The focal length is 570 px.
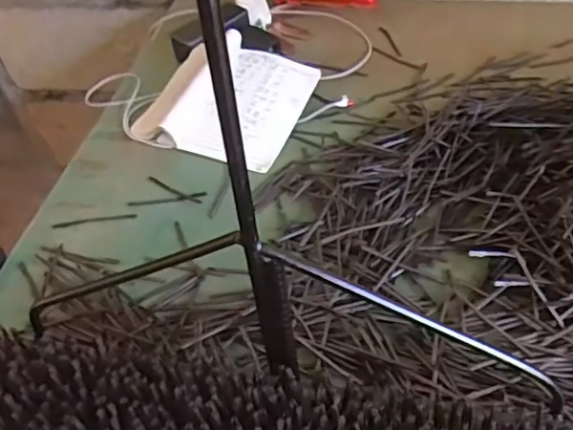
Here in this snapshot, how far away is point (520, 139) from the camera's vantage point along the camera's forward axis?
662 millimetres

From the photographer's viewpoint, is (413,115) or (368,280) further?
(413,115)

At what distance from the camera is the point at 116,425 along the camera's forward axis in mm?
400

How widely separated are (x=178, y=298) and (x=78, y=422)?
0.222m

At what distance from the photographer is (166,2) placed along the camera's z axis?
115.5 centimetres

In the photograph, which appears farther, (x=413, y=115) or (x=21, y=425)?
(x=413, y=115)

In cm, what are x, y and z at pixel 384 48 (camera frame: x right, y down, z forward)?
(16.3, -27.7, 94.5)

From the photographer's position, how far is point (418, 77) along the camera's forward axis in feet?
2.876

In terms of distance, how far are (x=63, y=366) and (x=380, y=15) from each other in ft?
2.692

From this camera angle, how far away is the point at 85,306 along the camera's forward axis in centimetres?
61.1

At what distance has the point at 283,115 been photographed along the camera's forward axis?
2.666 ft

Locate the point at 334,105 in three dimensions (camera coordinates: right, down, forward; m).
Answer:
(0.071, -0.160, 0.837)

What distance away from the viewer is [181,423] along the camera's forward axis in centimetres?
39.4

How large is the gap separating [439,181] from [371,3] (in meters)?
0.511

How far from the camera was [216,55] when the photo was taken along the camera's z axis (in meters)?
0.258

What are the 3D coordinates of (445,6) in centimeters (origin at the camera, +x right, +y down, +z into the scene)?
(28.9, -37.9, 102.7)

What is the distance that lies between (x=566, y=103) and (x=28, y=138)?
1.481 m

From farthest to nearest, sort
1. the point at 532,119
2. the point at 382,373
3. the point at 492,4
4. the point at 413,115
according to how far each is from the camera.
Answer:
the point at 492,4 → the point at 413,115 → the point at 532,119 → the point at 382,373

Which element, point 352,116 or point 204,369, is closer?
point 204,369

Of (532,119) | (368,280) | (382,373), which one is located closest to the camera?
(382,373)

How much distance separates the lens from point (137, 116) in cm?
85.7

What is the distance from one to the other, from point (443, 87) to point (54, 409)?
0.672 metres

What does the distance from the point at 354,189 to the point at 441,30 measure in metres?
0.436
